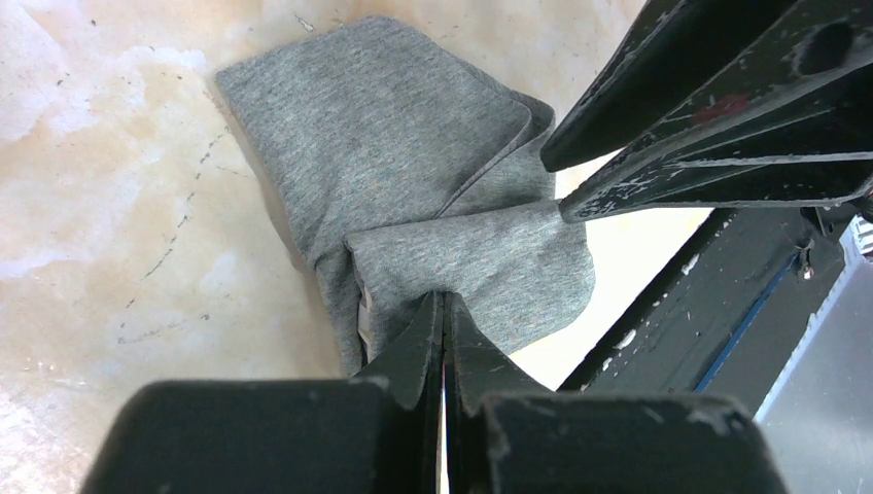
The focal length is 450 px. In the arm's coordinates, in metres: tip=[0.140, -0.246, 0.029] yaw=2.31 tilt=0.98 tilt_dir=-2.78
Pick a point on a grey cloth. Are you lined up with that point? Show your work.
Grey cloth: at (395, 139)
Spot straight below the gripper: (419, 299)
Offset right in the image: about -0.013 m
Offset up in the image: about 0.056 m
Image right, in the arm's axes = (cos(yaw), sin(yaw)) = (cos(2.31), sin(2.31)) = (-0.674, 0.739)
Image up, in the arm's axes = (-sin(yaw), cos(yaw)) = (-0.739, -0.674)
Move = offset right * image right + offset up * image up = -0.013 * (-0.674, 0.739) + 0.056 * (-0.739, -0.674) = (-0.033, -0.047) m
Goal = tip + move = (0.140, -0.246) + (-0.033, -0.047) = (0.107, -0.293) m
Length of the move = sqrt((-0.033)^2 + (-0.047)^2) = 0.057 m
Lined up (within 0.02 m)? 0.057 >= 0.02, so no
